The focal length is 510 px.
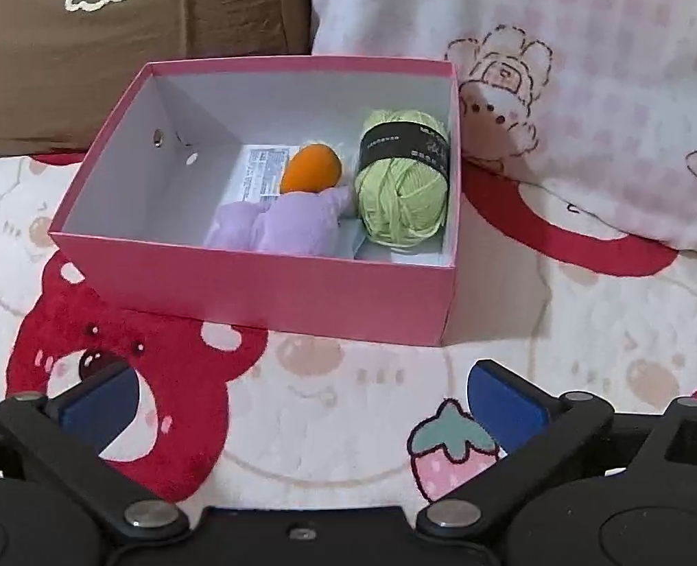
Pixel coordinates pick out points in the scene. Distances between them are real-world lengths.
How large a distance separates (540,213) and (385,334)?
7.30 inches

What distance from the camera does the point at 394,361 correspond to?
372mm

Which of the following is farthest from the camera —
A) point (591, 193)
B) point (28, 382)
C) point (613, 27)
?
point (591, 193)

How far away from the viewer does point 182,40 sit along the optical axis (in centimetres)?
43.0

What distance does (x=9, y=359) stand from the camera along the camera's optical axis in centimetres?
38.2

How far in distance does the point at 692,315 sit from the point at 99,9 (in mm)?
638

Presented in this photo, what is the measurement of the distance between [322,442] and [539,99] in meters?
0.319

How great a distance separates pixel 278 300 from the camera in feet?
1.133

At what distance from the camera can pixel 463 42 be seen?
38.8 cm

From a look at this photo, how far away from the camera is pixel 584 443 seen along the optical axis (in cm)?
7.7

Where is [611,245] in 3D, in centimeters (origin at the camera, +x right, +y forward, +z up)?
(23.0, 40.4, 2.9)

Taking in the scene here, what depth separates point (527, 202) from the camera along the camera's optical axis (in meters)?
0.438

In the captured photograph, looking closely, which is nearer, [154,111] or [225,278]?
[225,278]

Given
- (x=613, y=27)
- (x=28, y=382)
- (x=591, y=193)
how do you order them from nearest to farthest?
(x=613, y=27)
(x=28, y=382)
(x=591, y=193)

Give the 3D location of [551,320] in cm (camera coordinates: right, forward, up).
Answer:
(15.7, 37.2, -3.0)

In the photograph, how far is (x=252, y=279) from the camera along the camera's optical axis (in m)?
0.327

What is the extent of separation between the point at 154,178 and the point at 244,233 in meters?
0.156

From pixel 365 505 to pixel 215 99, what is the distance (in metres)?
0.374

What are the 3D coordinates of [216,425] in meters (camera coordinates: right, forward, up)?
(-0.094, 0.352, -0.104)

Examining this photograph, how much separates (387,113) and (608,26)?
0.665 ft

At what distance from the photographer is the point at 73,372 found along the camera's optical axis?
374 mm

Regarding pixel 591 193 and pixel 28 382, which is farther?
pixel 591 193

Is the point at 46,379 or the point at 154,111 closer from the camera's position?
the point at 46,379
